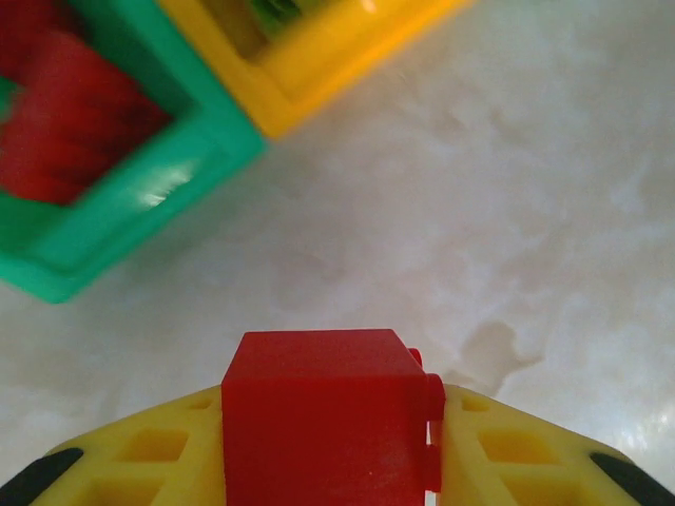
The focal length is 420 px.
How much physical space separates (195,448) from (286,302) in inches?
5.24

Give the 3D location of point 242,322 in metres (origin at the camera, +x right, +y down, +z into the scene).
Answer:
(-0.043, 0.032, 0.201)

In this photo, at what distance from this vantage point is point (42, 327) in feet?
0.71

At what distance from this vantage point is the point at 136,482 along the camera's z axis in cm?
5.8

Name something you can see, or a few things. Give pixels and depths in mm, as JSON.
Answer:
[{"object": "red brick", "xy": [317, 407], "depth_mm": 78}]

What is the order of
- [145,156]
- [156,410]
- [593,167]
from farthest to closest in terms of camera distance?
[593,167], [145,156], [156,410]

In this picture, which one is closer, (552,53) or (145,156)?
(145,156)

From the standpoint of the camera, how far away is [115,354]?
210 mm

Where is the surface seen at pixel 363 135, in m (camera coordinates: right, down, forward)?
(0.016, -0.057, 0.197)

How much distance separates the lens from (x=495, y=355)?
0.18 meters

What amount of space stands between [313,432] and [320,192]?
13.7 cm

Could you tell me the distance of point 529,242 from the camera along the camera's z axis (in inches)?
7.24

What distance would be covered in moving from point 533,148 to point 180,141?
0.15 meters

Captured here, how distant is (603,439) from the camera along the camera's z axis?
6.92 inches

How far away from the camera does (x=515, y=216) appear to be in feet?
0.61

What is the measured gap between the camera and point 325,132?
0.655 feet
